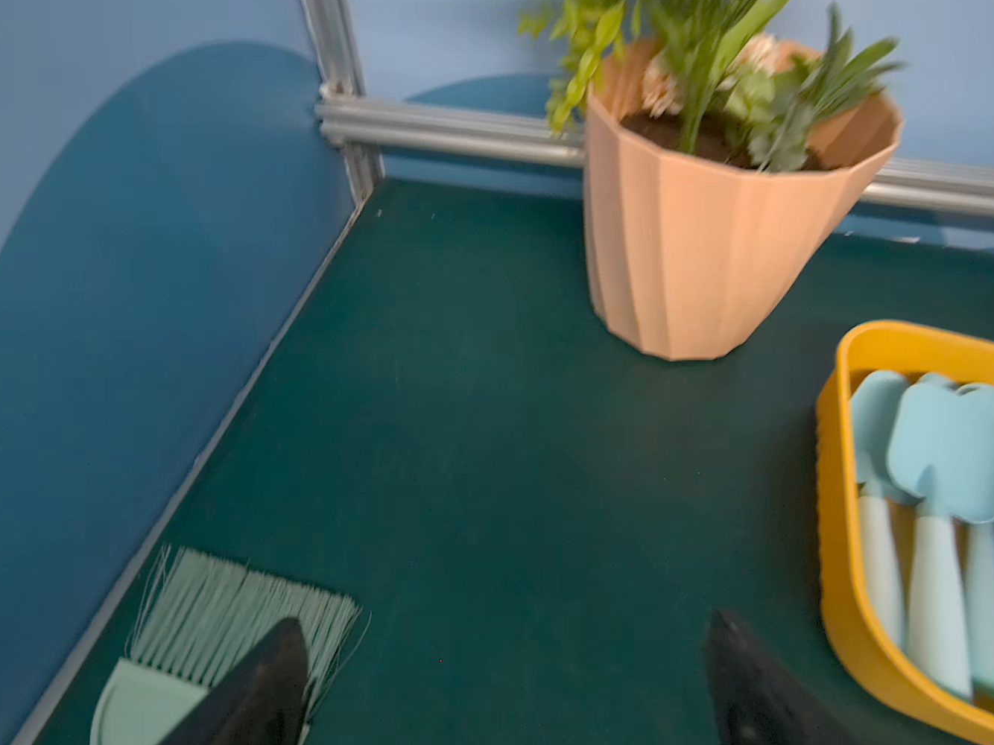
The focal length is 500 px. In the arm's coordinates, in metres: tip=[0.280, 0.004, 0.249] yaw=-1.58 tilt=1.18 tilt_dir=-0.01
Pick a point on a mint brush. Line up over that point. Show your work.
Mint brush: at (217, 612)
Where the gripper would land: (510, 718)
Error right in the image ≈ -0.172 m
Error up in the image ≈ 0.047 m
Image right, in the arm's axes = (cos(yaw), sin(yaw)) = (cos(-1.58), sin(-1.58)) = (-0.009, -1.000)
Image up, in the arm's axes = (-sin(yaw), cos(yaw)) = (1.000, -0.009)
Move = error right × image right + error up × image up = -0.172 × (-0.009, -1.000) + 0.047 × (1.000, -0.009) = (0.049, 0.172) m
Target = tip + move = (0.280, 0.004) + (0.049, 0.172) = (0.329, 0.176) m
Length of the move = √(0.049² + 0.172²) = 0.179 m
Lined up before moving (within 0.02 m)? 0.179 ≥ 0.02, so no
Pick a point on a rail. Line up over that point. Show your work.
Rail: at (457, 126)
Where the gripper would land: (510, 718)
Error right in the image ≈ -0.047 m
Error up in the image ≈ 0.420 m
Image right, in the arm's axes = (cos(yaw), sin(yaw)) = (cos(-1.58), sin(-1.58)) = (-0.009, -1.000)
Image up, in the arm's axes = (-sin(yaw), cos(yaw)) = (1.000, -0.009)
Move = error right × image right + error up × image up = -0.047 × (-0.009, -1.000) + 0.420 × (1.000, -0.009) = (0.420, 0.043) m
Target = tip + move = (0.280, 0.004) + (0.420, 0.043) = (0.700, 0.047) m
Length of the move = √(0.420² + 0.043²) = 0.422 m
Lined up before moving (within 0.02 m)? 0.422 ≥ 0.02, so no
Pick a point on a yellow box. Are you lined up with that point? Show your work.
Yellow box: at (836, 550)
Where the gripper would land: (510, 718)
Error right in the image ≈ 0.183 m
Error up in the image ≈ 0.067 m
Image right, in the arm's axes = (cos(yaw), sin(yaw)) = (cos(-1.58), sin(-1.58)) = (-0.009, -1.000)
Image up, in the arm's axes = (-sin(yaw), cos(yaw)) = (1.000, -0.009)
Move = error right × image right + error up × image up = 0.183 × (-0.009, -1.000) + 0.067 × (1.000, -0.009) = (0.065, -0.184) m
Target = tip + move = (0.280, 0.004) + (0.065, -0.184) = (0.345, -0.180) m
Length of the move = √(0.065² + (-0.184)²) = 0.195 m
Lined up (within 0.02 m)? 0.195 ≥ 0.02, so no
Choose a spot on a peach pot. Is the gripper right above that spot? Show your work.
Peach pot: at (691, 256)
Where the gripper would land: (510, 718)
Error right in the image ≈ 0.117 m
Error up in the image ≈ 0.214 m
Image right, in the arm's axes = (cos(yaw), sin(yaw)) = (cos(-1.58), sin(-1.58)) = (-0.009, -1.000)
Image up, in the arm's axes = (-sin(yaw), cos(yaw)) = (1.000, -0.009)
Move = error right × image right + error up × image up = 0.117 × (-0.009, -1.000) + 0.214 × (1.000, -0.009) = (0.213, -0.119) m
Target = tip + move = (0.280, 0.004) + (0.213, -0.119) = (0.493, -0.115) m
Length of the move = √(0.213² + (-0.119)²) = 0.244 m
Lined up (within 0.02 m)? 0.244 ≥ 0.02, so no
